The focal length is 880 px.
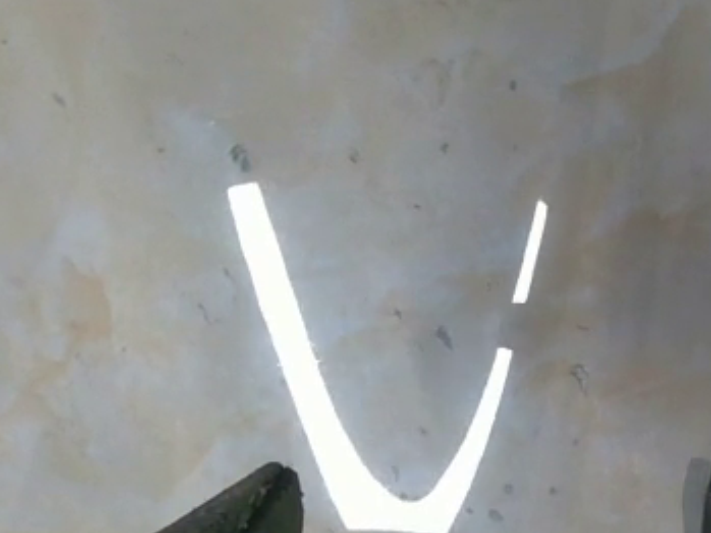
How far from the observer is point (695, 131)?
155 millimetres

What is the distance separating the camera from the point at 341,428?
0.201 m

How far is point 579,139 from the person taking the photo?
0.164 m

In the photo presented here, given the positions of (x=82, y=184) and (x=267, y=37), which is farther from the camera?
(x=82, y=184)

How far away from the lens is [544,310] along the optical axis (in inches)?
6.86

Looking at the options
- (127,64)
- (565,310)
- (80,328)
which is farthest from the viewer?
(80,328)

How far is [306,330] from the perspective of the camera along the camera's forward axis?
198 millimetres

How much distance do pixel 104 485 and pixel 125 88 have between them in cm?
10.0

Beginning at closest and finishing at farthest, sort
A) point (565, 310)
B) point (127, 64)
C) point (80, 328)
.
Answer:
point (565, 310) < point (127, 64) < point (80, 328)

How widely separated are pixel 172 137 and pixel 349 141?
4.1 centimetres

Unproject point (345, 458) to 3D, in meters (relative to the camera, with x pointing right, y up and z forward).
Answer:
(-0.002, -0.044, 0.203)

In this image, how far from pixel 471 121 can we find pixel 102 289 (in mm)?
98

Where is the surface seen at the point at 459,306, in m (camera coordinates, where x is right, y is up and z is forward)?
(0.022, -0.008, 0.182)

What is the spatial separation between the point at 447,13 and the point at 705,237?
64mm

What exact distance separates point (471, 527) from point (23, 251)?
123 millimetres

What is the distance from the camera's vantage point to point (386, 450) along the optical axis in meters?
0.197

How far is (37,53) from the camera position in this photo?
0.208m

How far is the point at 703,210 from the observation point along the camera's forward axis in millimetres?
157

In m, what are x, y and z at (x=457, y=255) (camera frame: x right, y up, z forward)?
(0.021, 0.002, 0.179)

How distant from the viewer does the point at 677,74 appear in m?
0.154

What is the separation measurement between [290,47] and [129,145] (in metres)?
0.045

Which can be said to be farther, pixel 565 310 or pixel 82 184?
pixel 82 184

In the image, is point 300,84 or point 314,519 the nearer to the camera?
point 300,84
